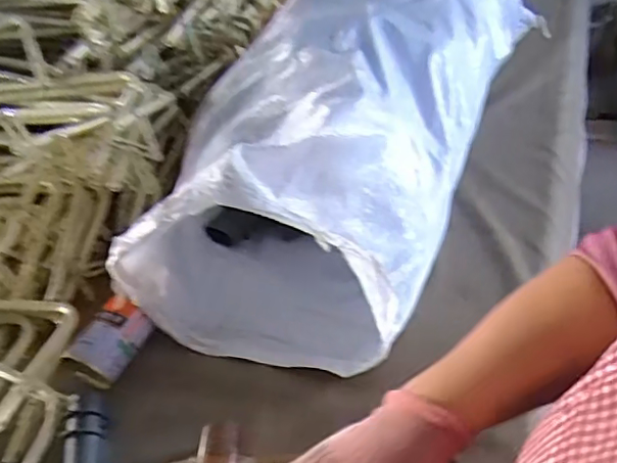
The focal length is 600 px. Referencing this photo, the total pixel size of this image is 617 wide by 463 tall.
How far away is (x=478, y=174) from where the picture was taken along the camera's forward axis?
91.7 cm

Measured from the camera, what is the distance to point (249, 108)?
79.6 cm

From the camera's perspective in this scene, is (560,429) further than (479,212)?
No

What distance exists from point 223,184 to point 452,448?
13.91 inches

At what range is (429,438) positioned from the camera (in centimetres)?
32.1

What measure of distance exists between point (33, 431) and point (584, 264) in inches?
25.74

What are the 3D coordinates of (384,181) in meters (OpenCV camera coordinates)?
(0.092, -0.059, 0.723)

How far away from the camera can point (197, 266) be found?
851 millimetres

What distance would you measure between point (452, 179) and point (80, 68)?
23.25 inches

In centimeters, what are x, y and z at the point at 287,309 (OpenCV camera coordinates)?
(-2.7, 10.7, 82.6)

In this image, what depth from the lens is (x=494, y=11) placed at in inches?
37.42

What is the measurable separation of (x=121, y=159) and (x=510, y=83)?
0.697 m

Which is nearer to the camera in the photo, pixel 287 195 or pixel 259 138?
pixel 287 195

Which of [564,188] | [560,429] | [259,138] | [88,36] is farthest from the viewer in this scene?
[88,36]

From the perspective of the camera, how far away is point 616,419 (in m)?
0.238

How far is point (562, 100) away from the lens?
1060mm

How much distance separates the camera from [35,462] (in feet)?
2.301

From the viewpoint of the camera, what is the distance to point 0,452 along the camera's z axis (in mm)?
726

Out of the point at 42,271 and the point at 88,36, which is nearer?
the point at 42,271

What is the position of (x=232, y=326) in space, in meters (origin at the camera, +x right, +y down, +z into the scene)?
(-0.098, 0.126, 0.801)

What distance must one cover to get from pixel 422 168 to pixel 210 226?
31.6 centimetres

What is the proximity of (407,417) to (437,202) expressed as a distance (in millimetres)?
475

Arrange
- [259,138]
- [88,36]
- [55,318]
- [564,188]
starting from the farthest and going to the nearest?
[88,36]
[564,188]
[55,318]
[259,138]
